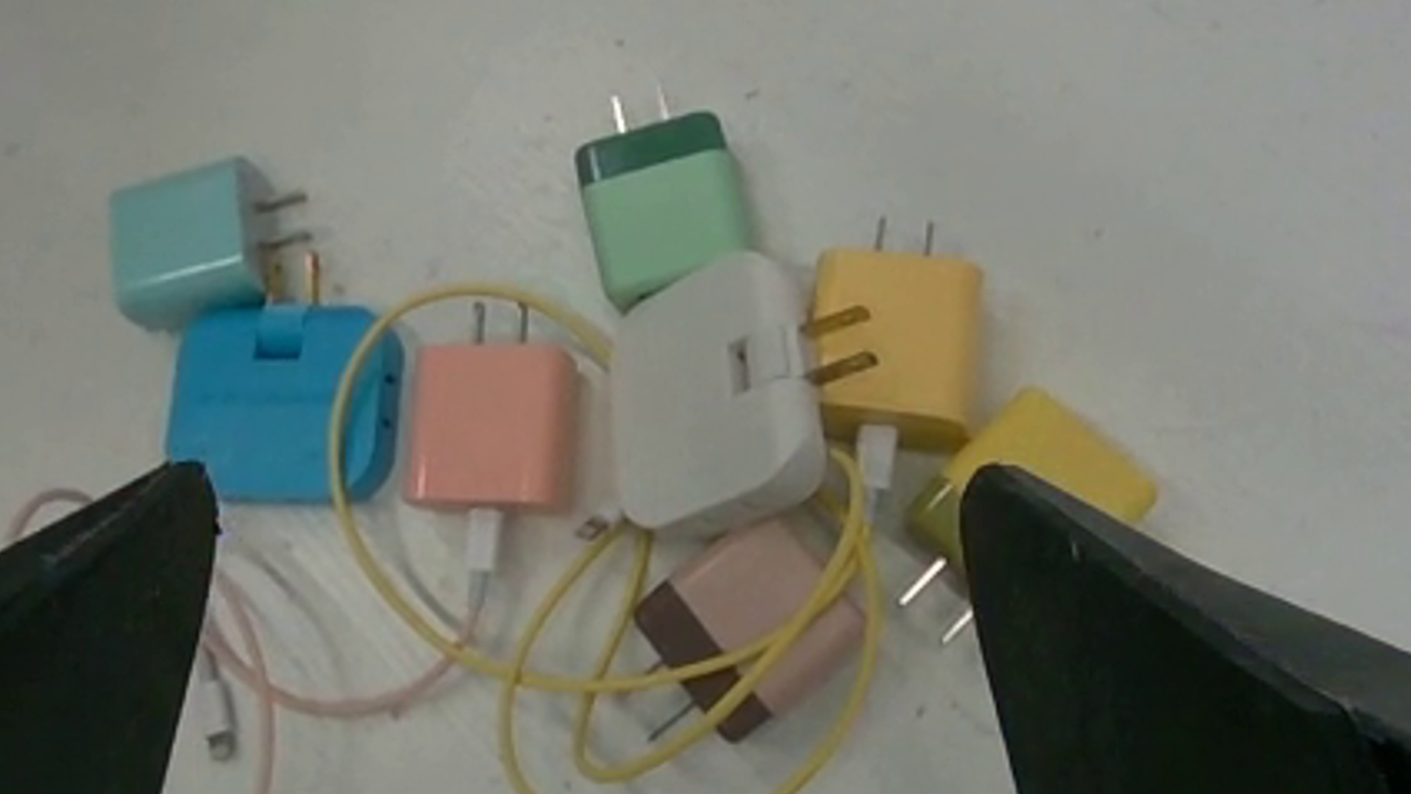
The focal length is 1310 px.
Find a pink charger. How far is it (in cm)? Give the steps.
Position in the image: (493, 410)
Edges: (413, 403), (576, 411)
Span in pixels = √((576 - 413)² + (411 - 403)²) = 163 px
Physical span ≈ 4.3 cm
Distance from the camera = focal length · physical span / span in pixels = 1310 · 4.3 / 163 = 34.6 cm
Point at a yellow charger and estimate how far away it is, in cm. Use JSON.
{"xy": [1040, 436], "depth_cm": 30.7}
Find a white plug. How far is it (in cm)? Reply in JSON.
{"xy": [715, 403], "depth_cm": 31.9}
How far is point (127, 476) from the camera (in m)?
0.39
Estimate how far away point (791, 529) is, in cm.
31.7
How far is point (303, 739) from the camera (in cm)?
35.5
